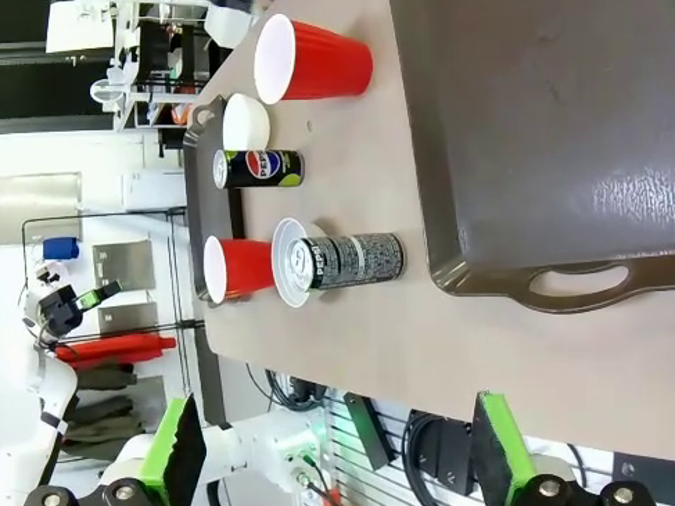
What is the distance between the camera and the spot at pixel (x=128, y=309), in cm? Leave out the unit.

384.9

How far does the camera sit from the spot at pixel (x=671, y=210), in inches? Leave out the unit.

10.8

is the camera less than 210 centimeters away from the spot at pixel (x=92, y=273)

No

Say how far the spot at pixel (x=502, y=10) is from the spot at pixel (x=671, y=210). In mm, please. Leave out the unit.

212

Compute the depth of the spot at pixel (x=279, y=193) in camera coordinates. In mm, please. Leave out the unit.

752

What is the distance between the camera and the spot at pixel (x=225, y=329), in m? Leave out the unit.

1.026

